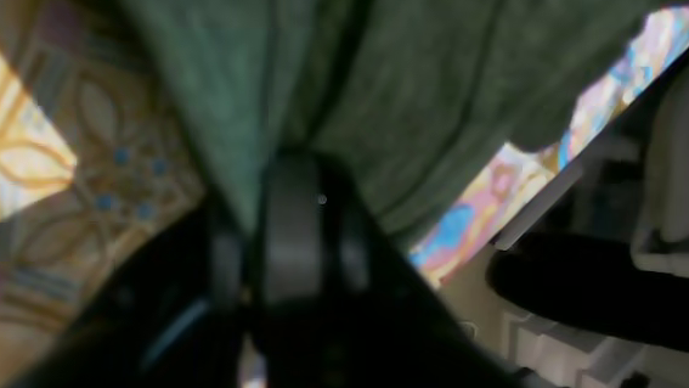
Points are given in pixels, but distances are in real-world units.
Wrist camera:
The distance of pixel x=597, y=96 from pixel x=487, y=269 is about 183.9 centimeters.
The camera is separated from pixel x=667, y=264 by 156.2 centimeters.
Checking pixel x=168, y=320 against pixel x=253, y=34, the farther from the camera turns out to be pixel x=253, y=34.
The vector from pixel x=253, y=34 to pixel x=86, y=178 has a length of 3.9 centimeters.
Out of pixel x=487, y=269 and pixel x=687, y=83, closest to the camera is pixel x=687, y=83.
The distance separating pixel x=168, y=320 and pixel x=667, y=264 is roughly 166.7 centimeters.
The camera is separated from pixel x=86, y=178 by 11.4 centimeters.
